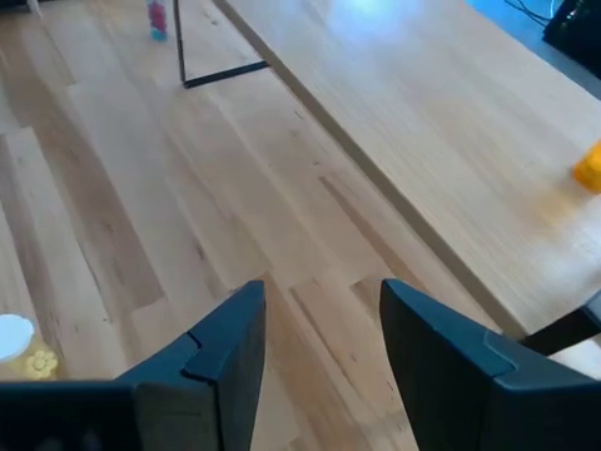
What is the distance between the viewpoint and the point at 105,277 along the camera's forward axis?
0.312m

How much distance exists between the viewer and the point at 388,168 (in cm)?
22.3

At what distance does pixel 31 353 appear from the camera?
0.270m

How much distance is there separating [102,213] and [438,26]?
0.314 m

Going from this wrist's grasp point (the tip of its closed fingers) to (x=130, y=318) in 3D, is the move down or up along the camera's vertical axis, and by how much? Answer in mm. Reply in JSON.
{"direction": "down", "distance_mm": 50}

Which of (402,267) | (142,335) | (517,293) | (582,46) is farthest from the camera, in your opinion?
(582,46)

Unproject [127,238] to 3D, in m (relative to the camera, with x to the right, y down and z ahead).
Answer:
(-0.145, 0.011, 0.334)

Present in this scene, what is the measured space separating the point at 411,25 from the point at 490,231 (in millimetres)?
186

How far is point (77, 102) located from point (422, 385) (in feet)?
1.472

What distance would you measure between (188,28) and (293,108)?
190 mm

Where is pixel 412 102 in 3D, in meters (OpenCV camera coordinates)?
(0.071, -0.078, 0.259)

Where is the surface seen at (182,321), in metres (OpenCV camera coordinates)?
(-0.089, 0.072, 0.302)

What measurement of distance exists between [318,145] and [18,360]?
0.318 m

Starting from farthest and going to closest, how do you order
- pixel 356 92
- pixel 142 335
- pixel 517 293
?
pixel 142 335 > pixel 356 92 > pixel 517 293

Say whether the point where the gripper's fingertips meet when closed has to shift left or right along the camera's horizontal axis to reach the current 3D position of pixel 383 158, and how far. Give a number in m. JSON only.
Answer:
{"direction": "right", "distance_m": 0.038}

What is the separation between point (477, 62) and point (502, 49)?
3.4cm

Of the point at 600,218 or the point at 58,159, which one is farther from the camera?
the point at 58,159

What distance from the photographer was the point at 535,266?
0.659 ft

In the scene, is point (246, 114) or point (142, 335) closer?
point (142, 335)

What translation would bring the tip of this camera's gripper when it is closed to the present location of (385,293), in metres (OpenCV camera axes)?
(0.013, -0.002, -0.007)

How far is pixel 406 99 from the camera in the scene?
0.850 feet

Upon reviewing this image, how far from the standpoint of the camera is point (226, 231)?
0.353 metres

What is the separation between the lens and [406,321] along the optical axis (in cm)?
8.8

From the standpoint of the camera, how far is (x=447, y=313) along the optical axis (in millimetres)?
84

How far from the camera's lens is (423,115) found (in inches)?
9.95

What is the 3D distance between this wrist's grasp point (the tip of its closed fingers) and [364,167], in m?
0.135

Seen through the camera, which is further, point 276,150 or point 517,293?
point 276,150
